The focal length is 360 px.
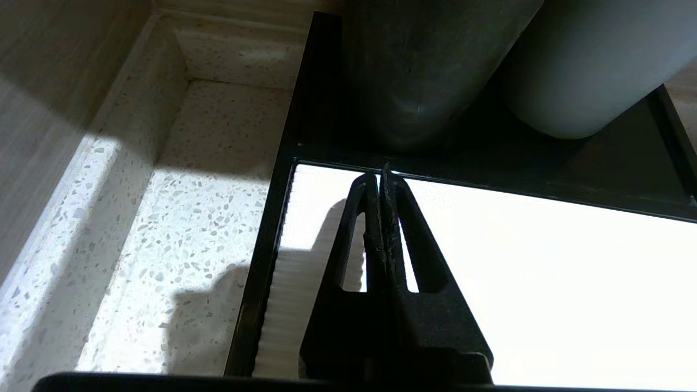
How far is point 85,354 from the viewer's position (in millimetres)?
172

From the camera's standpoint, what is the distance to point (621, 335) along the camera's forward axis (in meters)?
0.14

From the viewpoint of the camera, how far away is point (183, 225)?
20.9 centimetres

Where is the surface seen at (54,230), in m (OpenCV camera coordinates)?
(-0.130, 0.013, 0.158)

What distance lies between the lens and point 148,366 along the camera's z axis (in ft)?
0.57

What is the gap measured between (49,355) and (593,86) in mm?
262

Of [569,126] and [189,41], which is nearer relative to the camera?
[569,126]

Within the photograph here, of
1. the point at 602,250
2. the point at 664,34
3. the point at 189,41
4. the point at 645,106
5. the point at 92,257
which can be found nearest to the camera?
the point at 664,34

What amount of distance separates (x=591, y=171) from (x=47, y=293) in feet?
0.84

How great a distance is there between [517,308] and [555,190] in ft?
0.21

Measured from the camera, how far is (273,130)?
249mm

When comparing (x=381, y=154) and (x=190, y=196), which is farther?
(x=190, y=196)

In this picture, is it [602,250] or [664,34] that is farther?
[602,250]

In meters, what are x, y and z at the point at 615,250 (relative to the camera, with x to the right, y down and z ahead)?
(0.118, 0.021, 0.153)

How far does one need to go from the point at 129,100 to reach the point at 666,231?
280 millimetres

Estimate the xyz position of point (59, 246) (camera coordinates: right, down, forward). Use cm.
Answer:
(-12.7, 2.0, 15.7)

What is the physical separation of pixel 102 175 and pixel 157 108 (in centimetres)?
6.3

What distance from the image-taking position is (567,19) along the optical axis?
0.473 ft

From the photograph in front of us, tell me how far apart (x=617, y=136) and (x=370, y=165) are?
0.458ft

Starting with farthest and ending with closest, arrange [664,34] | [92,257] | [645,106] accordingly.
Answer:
[645,106], [92,257], [664,34]

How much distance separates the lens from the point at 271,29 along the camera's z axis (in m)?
0.23

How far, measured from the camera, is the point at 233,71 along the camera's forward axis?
25.5 cm

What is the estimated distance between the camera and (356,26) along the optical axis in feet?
0.41
